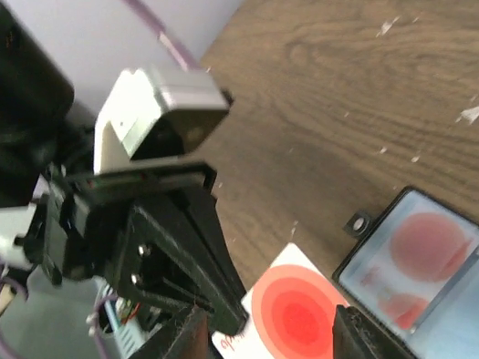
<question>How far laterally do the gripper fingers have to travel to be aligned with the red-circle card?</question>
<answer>0.6 cm right</answer>
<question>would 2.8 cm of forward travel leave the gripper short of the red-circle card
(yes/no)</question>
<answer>yes</answer>
